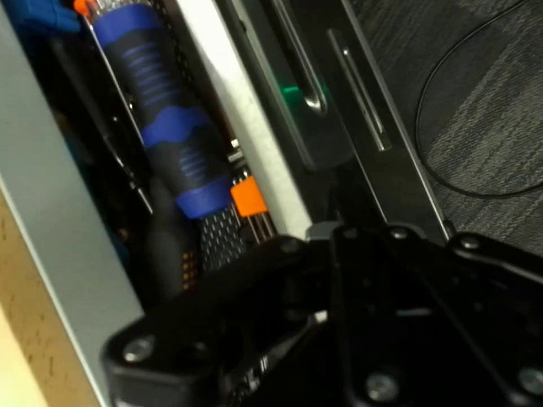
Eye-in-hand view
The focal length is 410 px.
**Depth to pixel (66, 44), please.
(1) 0.239 m
(2) 0.960 m
(3) 0.379 m
(4) 0.603 m**
1

**Depth to pixel (12, 317), please.
(1) 0.243 m
(2) 0.345 m
(3) 0.121 m
(4) 0.171 m**
4

**Depth to pixel (106, 333), please.
(1) 0.098 m
(2) 0.194 m
(3) 0.025 m
(4) 0.050 m**
2

**Depth to pixel (431, 118), please.
(1) 0.900 m
(2) 1.670 m**
1

**Depth to pixel (83, 147), please.
(1) 0.238 m
(2) 0.123 m**
1

